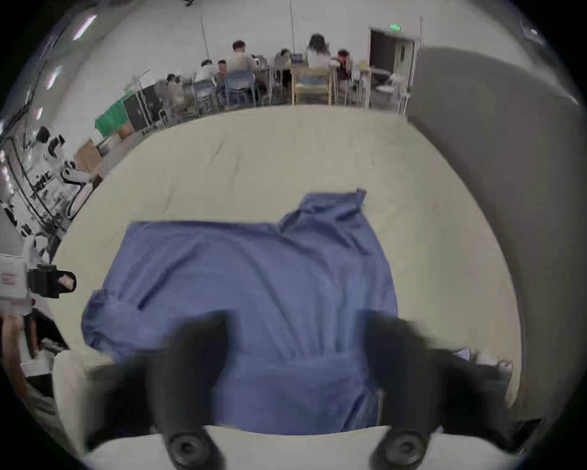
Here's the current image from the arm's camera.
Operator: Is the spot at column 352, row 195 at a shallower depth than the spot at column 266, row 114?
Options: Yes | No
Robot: Yes
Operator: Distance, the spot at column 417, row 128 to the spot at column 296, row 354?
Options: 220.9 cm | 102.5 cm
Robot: 102.5 cm
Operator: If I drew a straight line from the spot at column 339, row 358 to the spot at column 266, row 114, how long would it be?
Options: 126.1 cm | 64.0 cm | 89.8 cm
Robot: 126.1 cm
